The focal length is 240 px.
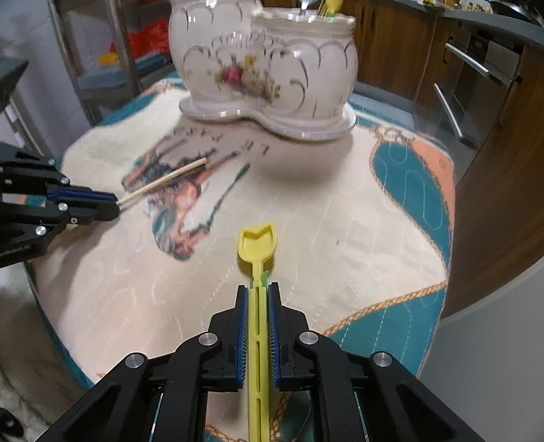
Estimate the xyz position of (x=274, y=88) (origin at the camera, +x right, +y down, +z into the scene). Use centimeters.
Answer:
(0.3, -10.1, 16.4)

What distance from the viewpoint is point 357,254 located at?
146 millimetres

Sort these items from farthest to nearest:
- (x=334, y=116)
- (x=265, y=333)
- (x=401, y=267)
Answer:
(x=334, y=116)
(x=401, y=267)
(x=265, y=333)

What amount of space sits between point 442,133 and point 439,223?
814mm

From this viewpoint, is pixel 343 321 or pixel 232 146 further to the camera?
pixel 232 146

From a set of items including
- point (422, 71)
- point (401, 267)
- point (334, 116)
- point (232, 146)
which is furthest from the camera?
point (422, 71)

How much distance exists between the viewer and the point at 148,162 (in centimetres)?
20.0

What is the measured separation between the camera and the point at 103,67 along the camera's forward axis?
19.01 inches

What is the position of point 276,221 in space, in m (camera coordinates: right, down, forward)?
(0.003, 0.000, 0.162)

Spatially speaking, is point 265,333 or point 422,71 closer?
point 265,333

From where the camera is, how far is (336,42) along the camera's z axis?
0.13 m

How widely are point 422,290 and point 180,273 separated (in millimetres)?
155

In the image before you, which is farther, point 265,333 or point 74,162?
point 74,162

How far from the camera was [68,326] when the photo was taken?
0.349 ft

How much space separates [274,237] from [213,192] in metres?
0.07

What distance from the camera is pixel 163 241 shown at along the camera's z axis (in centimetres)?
15.0

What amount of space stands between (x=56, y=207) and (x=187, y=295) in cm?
11.1

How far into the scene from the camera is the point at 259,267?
130mm

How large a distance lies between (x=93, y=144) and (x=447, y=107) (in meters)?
0.92

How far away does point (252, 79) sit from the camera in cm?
16.9

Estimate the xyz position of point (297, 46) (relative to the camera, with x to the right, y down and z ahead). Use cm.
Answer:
(1.9, -11.9, 13.2)

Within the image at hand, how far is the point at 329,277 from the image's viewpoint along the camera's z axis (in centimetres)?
13.7

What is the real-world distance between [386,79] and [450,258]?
1554mm
